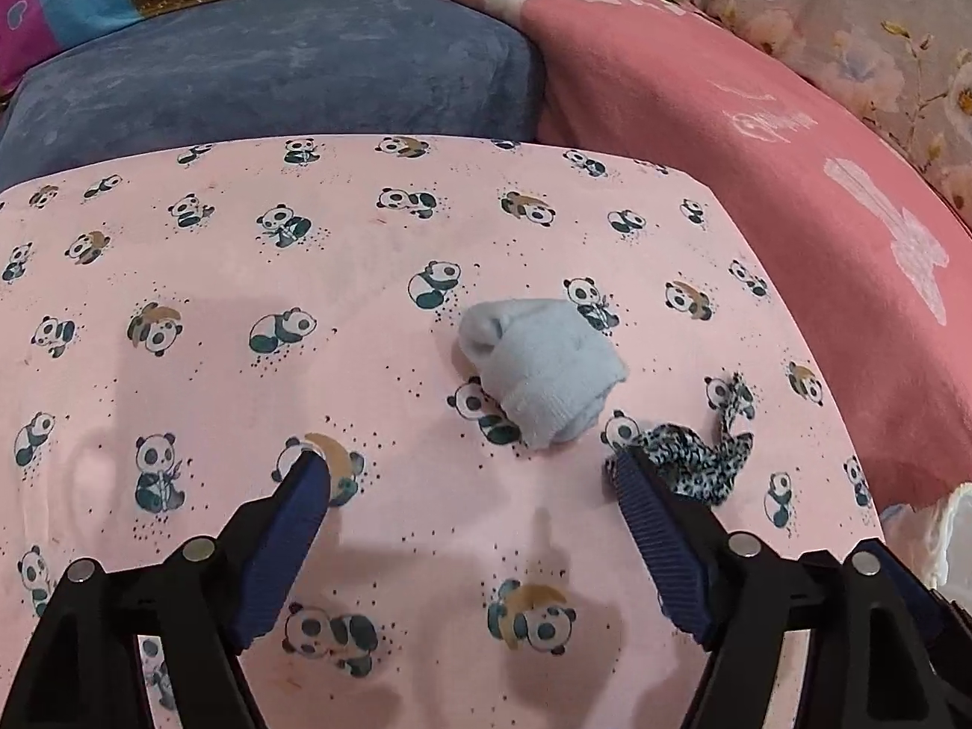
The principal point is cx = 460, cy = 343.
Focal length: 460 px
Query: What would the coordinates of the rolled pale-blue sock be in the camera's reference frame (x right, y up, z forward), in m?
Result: (0.024, -0.017, 0.166)
